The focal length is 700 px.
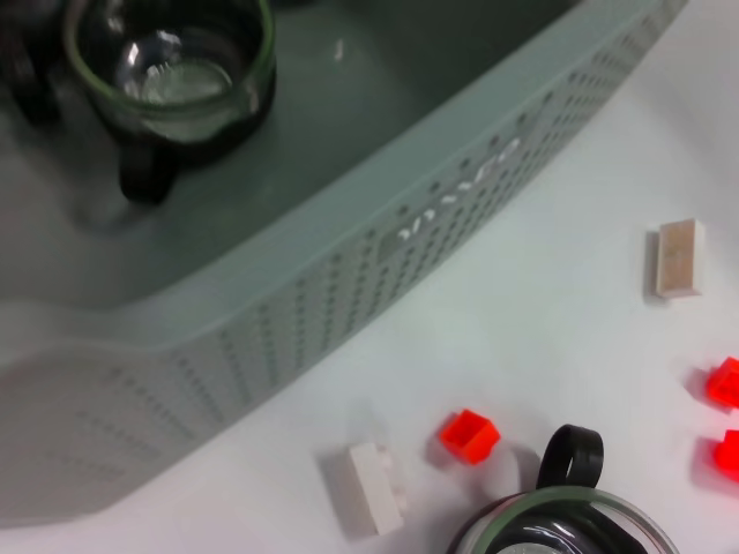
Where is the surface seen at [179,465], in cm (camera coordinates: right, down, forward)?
(-6.6, 6.7, 25.6)

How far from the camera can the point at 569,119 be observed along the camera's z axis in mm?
244

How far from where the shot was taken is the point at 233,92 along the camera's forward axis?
25.4 cm

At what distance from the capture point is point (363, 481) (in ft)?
0.815

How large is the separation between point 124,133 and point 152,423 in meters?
0.135

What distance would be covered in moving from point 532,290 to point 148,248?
0.158 meters

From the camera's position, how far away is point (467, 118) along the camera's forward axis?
13.5 cm

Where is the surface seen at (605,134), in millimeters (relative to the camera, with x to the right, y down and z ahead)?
(111, -67, 323)

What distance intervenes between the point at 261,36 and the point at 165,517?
0.179m

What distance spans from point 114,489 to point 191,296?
128 mm

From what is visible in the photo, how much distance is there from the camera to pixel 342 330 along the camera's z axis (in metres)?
0.235

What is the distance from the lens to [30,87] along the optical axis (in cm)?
26.0

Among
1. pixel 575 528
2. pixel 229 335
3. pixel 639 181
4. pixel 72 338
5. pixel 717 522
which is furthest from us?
pixel 639 181

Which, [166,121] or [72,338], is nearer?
[72,338]

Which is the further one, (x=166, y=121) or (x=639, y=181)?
(x=639, y=181)

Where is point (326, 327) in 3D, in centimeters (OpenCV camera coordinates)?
(-1.1, 1.4, 21.4)

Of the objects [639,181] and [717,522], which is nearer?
[717,522]

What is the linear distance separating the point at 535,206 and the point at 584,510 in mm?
133

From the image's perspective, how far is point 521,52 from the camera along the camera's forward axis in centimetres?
14.1

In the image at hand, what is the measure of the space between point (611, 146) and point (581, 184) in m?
0.026

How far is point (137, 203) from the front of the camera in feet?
0.942

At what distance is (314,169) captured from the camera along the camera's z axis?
29.9 centimetres

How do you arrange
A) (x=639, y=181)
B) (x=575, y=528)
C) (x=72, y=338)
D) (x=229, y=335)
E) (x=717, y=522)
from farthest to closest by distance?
(x=639, y=181), (x=717, y=522), (x=575, y=528), (x=229, y=335), (x=72, y=338)
